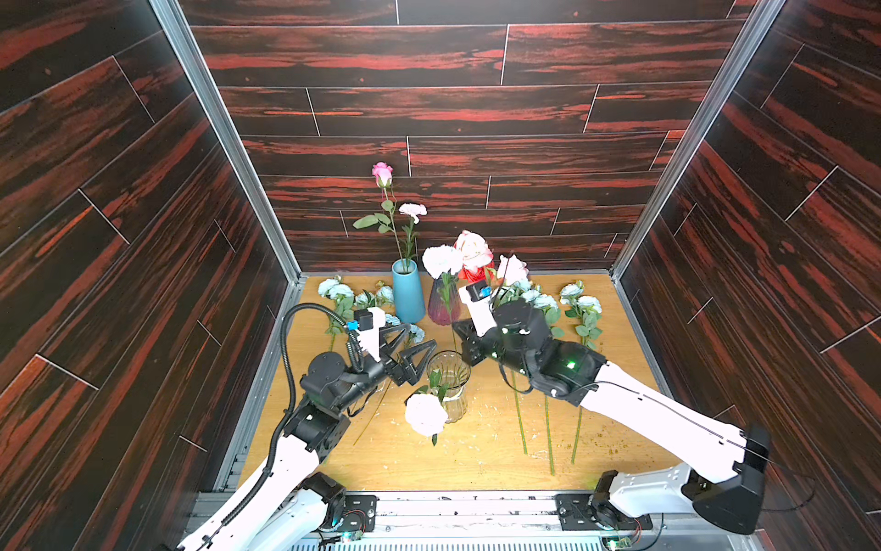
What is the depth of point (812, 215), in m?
0.60
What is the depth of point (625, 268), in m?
1.21
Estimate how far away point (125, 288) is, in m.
0.59
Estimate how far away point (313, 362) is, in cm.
53.1
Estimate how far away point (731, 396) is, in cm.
77.2
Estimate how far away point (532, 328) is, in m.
0.47
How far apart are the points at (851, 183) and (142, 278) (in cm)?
122.9
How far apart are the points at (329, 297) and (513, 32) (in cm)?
85.6
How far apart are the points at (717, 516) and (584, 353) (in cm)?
26.0
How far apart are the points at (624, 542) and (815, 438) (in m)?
0.40
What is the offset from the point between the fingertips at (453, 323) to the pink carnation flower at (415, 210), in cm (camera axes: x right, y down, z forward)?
-9.1, -28.9, 20.8
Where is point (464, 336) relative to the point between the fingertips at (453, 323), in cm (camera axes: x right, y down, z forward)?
1.4, 1.8, -10.6
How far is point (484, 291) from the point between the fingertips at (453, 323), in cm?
14.4
